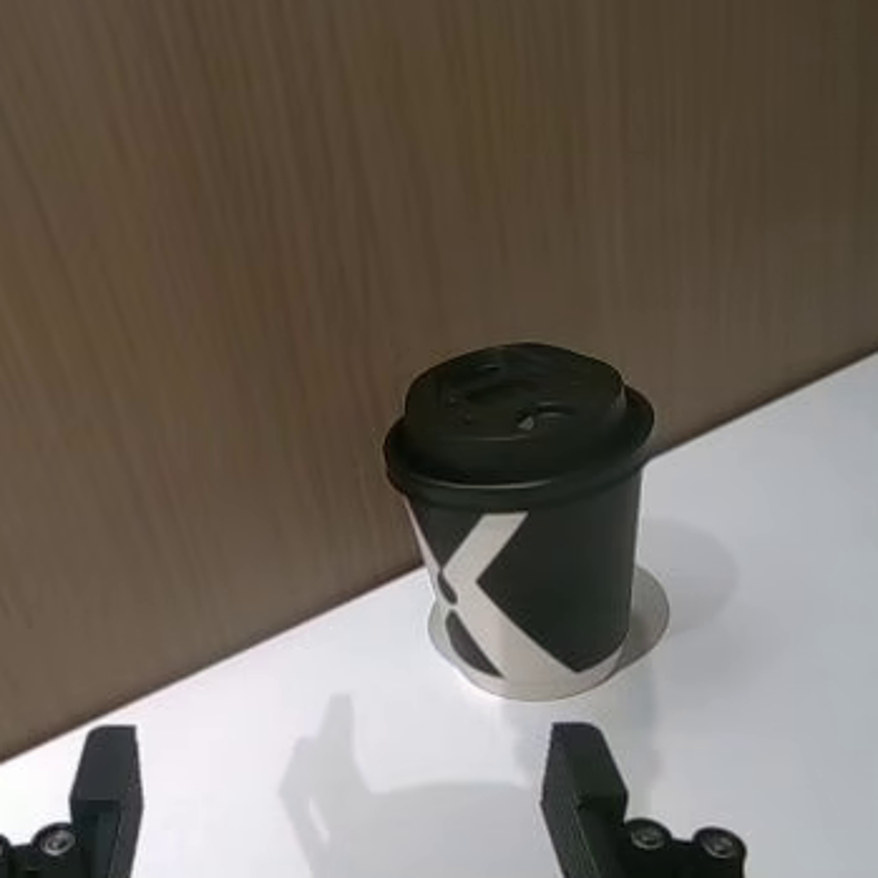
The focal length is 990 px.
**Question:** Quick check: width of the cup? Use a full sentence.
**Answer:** The physical width of the cup comes out to 7.4cm.

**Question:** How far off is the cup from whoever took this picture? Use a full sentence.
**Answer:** The scene depth at the cup is 29.6cm.

